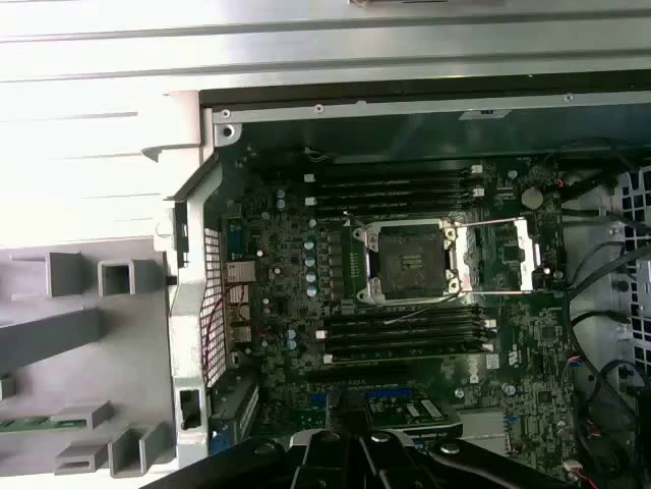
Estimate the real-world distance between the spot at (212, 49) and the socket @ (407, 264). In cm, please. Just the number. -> 27.7
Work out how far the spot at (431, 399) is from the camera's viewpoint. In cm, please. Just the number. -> 33.7
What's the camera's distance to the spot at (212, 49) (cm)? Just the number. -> 38.7
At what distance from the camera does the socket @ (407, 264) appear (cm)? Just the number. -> 36.2
